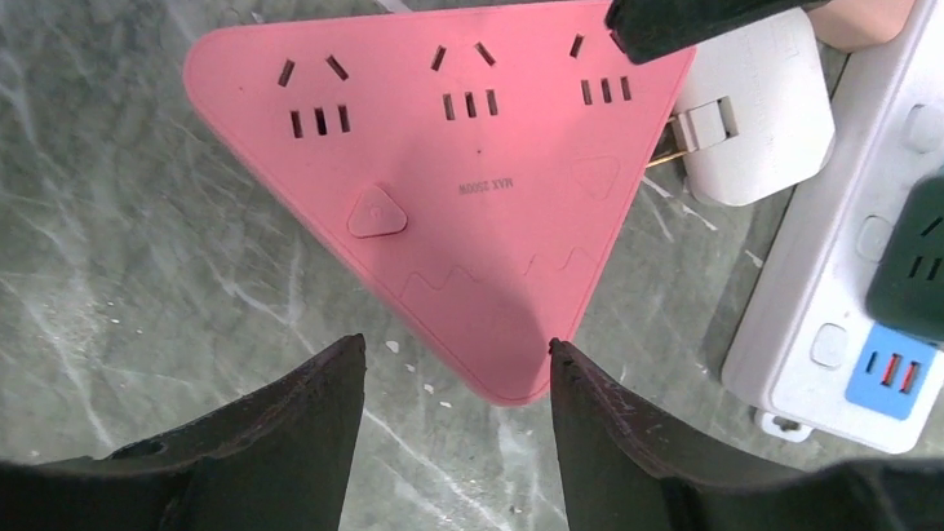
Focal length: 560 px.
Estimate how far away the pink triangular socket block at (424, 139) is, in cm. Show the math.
Actual size ≈ 12.5 cm
Edges: (207, 35), (617, 233)
Size in the image = √((617 − 207)² + (233 − 35)²) = 455 px
Depth = focal length × actual size ÷ size in the image = 560 × 12.5 ÷ 455 = 15.4 cm
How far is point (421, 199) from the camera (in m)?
0.155
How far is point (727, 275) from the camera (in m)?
0.224
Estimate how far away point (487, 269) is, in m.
0.157
